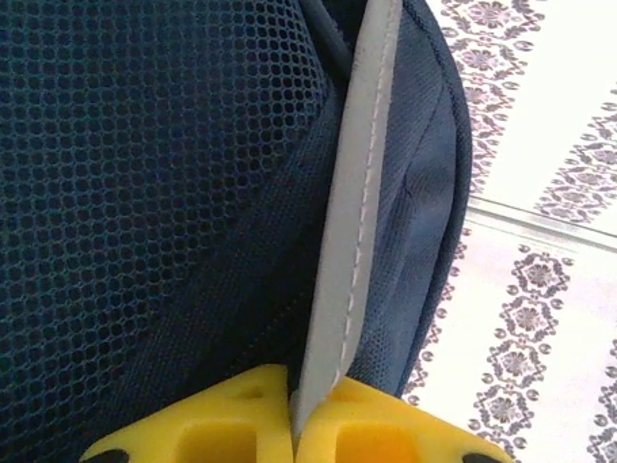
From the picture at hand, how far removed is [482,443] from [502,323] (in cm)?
69.2

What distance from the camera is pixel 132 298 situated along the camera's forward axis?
0.301 feet

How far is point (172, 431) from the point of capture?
0.07 meters

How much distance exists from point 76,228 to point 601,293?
74.2 cm

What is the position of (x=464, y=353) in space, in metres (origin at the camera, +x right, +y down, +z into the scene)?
(0.203, 0.159, 0.715)

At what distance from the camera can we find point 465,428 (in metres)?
0.69

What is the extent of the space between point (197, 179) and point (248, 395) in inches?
1.53

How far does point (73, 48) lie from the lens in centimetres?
8.4

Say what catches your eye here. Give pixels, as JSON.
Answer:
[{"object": "grey strip", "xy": [354, 181]}]

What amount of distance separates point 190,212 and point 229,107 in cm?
2.1

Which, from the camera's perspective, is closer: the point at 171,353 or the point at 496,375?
the point at 171,353

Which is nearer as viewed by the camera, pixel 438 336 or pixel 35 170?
pixel 35 170

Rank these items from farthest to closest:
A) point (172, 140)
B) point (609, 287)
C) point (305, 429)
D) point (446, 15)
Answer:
point (609, 287) > point (446, 15) > point (172, 140) > point (305, 429)

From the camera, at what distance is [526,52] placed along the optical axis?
15.69 inches

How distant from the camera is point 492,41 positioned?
400mm

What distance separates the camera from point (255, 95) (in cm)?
9.9

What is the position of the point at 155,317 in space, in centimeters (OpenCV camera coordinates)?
(-2.7, 1.5, 9.4)

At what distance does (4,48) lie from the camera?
7.8 cm
